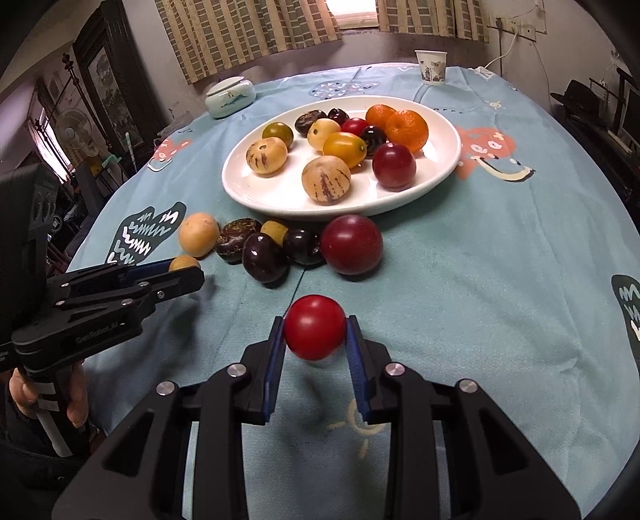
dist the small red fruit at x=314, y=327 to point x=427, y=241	11 cm.
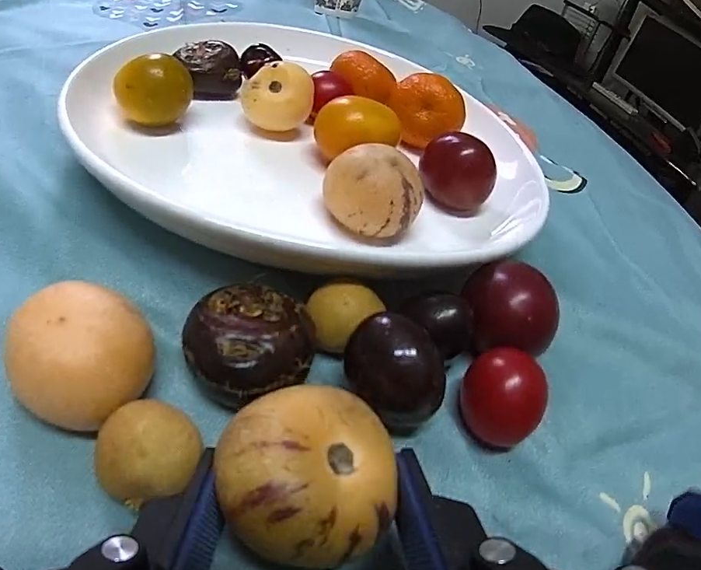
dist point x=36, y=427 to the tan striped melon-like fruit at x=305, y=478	8 cm.
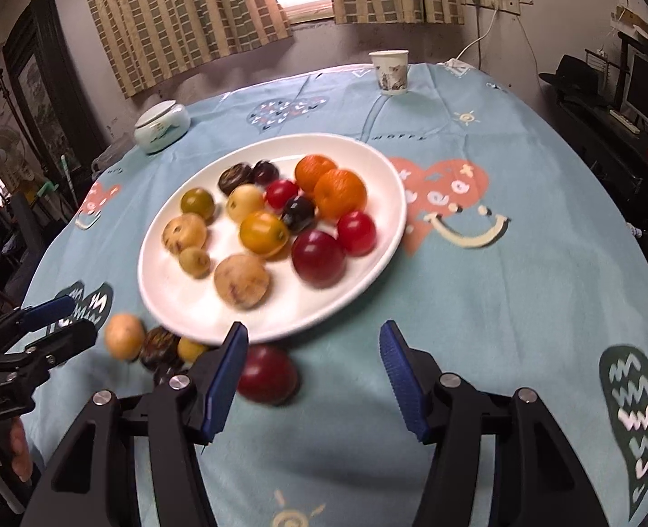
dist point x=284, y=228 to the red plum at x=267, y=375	11 cm.
